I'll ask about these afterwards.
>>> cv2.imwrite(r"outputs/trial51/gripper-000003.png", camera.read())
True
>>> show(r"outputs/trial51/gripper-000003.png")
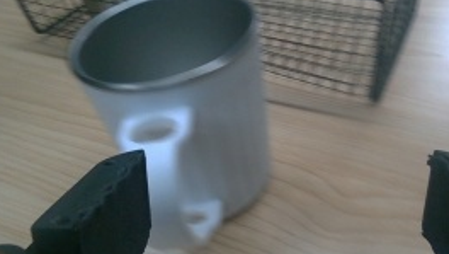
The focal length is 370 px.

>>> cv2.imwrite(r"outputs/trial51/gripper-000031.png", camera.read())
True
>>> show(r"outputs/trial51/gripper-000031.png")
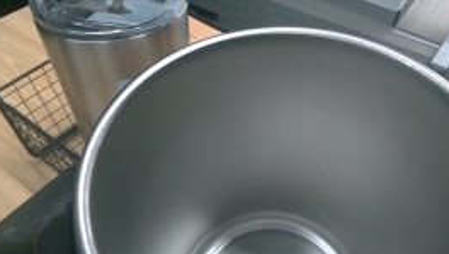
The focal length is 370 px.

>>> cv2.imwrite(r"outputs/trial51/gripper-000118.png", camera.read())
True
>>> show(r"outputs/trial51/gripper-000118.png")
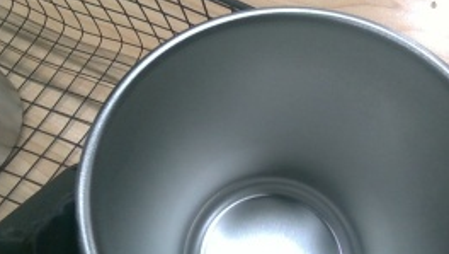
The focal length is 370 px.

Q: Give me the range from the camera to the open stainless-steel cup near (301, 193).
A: 112 millimeters
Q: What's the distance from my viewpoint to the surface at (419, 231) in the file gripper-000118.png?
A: 82 millimeters
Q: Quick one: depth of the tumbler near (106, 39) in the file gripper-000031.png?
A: 204 millimeters
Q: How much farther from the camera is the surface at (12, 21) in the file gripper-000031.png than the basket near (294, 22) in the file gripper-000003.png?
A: 160 millimeters
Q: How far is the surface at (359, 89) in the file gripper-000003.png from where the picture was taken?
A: 276 millimeters
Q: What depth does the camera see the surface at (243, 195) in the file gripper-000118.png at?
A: 116 millimeters
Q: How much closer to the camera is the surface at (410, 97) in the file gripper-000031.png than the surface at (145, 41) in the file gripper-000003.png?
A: 132 millimeters
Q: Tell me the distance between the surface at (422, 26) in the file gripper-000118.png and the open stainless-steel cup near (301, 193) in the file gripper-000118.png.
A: 167 millimeters
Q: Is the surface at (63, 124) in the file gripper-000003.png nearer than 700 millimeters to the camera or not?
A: yes
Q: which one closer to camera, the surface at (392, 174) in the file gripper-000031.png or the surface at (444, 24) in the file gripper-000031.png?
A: the surface at (392, 174) in the file gripper-000031.png
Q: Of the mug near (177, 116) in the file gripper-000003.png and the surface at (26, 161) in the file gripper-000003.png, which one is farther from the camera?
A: the surface at (26, 161) in the file gripper-000003.png
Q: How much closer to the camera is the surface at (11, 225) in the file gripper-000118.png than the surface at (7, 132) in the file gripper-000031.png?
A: 320 millimeters
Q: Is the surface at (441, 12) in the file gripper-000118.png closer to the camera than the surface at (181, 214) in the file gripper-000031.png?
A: no
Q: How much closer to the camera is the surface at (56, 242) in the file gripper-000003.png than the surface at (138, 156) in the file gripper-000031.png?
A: 20 millimeters
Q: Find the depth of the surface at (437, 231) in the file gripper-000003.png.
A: 81 millimeters
